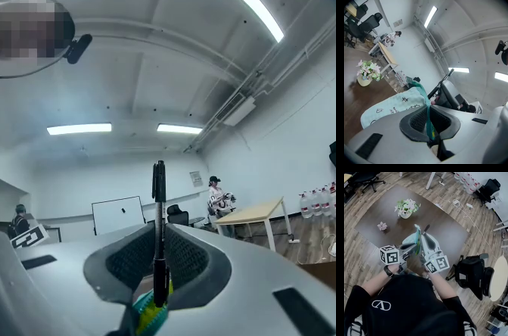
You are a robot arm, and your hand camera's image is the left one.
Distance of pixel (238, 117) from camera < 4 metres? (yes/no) yes
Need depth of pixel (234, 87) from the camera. about 238.3 centimetres
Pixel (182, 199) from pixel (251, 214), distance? about 235.7 centimetres
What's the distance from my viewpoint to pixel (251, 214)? about 149.9 centimetres
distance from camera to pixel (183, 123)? about 344.1 centimetres
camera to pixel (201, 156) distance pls about 475.9 centimetres
